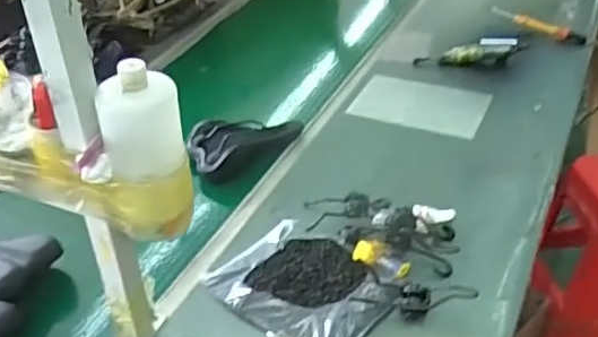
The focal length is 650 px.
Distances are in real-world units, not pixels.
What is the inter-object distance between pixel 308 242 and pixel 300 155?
287 millimetres

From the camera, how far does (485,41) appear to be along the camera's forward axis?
5.556 ft

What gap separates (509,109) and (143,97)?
41.25 inches

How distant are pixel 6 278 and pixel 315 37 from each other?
177.2cm

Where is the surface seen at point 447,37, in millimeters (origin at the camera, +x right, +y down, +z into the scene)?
(400, -353, 1828)

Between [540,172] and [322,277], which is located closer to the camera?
[322,277]

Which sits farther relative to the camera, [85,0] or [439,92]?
[85,0]

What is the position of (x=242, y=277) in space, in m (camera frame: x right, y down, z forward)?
(-0.095, 0.183, 1.072)

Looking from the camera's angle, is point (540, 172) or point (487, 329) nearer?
point (487, 329)

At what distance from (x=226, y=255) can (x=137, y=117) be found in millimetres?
438

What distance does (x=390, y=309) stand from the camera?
1029 mm

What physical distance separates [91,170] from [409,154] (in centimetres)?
81.1

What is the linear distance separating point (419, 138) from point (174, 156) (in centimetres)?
78.2

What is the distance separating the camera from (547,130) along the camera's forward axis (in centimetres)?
145.0

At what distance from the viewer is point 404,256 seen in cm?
112.1

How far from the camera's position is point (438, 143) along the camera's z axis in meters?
1.43

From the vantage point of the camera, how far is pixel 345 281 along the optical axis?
1054 millimetres

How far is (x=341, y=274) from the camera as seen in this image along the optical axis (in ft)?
3.50

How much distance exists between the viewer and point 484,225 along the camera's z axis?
48.56 inches

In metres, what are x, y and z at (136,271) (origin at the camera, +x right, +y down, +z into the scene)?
(-0.231, 0.147, 0.894)

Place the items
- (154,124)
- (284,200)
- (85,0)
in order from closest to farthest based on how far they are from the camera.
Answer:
(154,124) → (284,200) → (85,0)

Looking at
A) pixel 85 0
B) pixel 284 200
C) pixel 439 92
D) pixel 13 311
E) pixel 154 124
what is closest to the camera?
pixel 154 124

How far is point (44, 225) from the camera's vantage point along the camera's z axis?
152.8 centimetres
